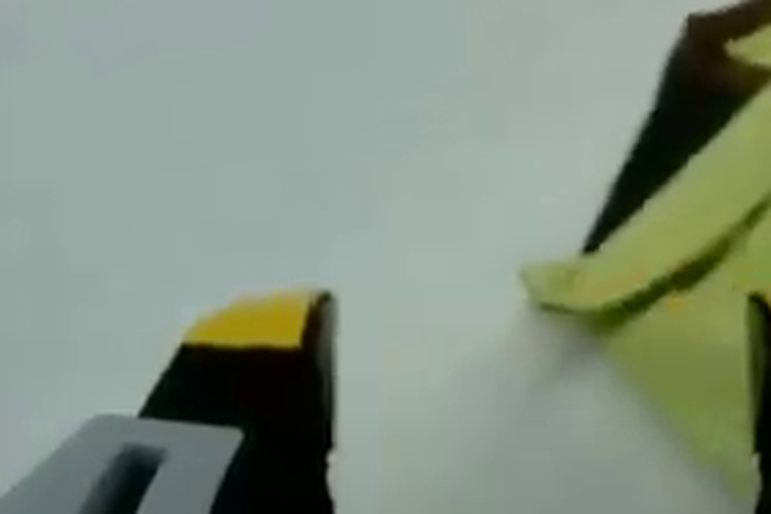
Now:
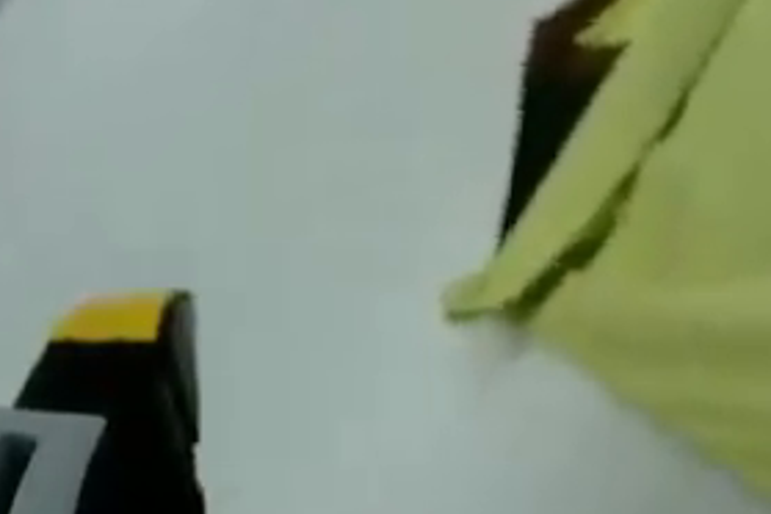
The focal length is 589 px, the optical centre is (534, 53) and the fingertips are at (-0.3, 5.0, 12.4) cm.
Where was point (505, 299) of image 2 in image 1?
[606, 303]
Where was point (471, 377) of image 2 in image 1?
[531, 377]
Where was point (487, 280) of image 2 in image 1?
[578, 275]
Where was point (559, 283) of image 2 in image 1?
[658, 300]
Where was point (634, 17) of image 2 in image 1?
out of view
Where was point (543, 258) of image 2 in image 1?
[655, 268]
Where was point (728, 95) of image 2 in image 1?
out of view
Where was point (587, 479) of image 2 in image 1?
out of view
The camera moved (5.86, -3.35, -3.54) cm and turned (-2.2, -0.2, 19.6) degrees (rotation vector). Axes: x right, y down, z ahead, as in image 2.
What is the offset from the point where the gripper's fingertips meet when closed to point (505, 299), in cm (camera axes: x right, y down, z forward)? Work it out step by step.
In image 1: (606, 303)
Lens distortion: significant, but it mostly cancels in the depth
Corrected for the turn = (606, 303) rotated by (2.2, 0.2, -19.6) degrees = (682, 239)
Parallax in x = 682 - 505 = 177 px
Pixels from centre = 682 - 534 = 148 px
Depth = (focal length * move right - pixels from centre * move ahead) / parallax = (589 * 5.86 - 148 * (-3.54)) / 177 = (3451.54 - (-523.92)) / 177 = 3975.46 / 177 = 22.5 cm
Right of the camera ~ -1.2 cm
Down from the camera ~ 10.0 cm
From the fingertips = (right, down, depth) - fingertips = (-1.2, 10.0, 22.5) - (-0.3, 5.0, 12.4) = (-0.9, 5.0, 10.1) cm
Would the fingertips close on that exact spot? no
